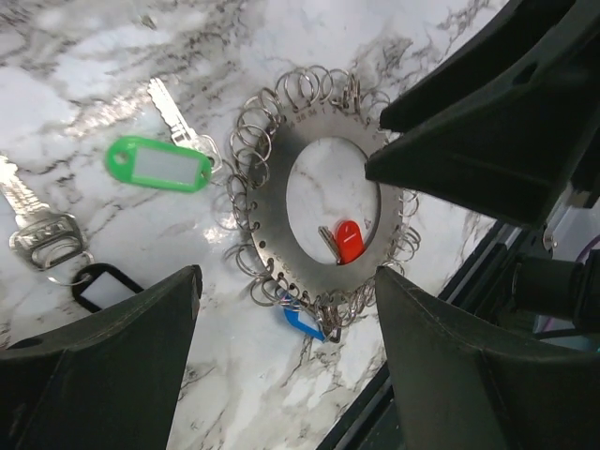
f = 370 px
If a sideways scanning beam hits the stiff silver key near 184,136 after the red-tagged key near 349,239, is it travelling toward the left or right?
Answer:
left
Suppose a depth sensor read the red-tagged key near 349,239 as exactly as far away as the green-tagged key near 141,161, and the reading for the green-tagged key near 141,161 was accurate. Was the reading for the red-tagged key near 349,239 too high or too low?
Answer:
too low
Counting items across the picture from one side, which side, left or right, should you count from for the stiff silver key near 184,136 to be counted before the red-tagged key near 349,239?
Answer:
left
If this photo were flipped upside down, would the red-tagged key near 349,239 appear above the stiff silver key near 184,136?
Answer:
yes
